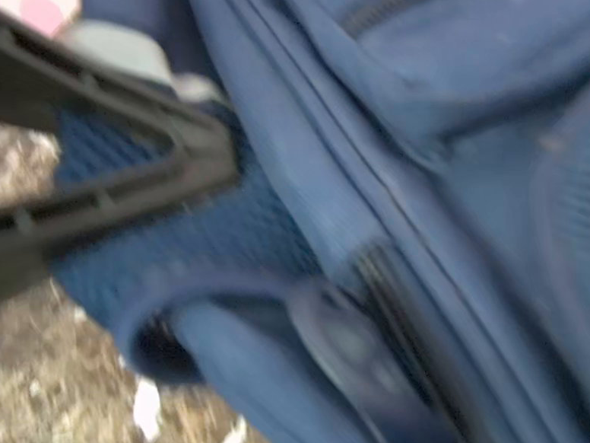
Checking: how far is pixel (317, 149) from pixel (332, 100) in meters?
=> ~0.011 meters.
I'd like the distance from the camera to pixel (111, 6). (in meters)
=> ~0.149 meters.
How much deeper does pixel (184, 94) sit in the image than pixel (332, 100) in meters?
=> ~0.026 meters.
What's the camera's distance to pixel (178, 28) in meters?
=> ~0.153 meters.
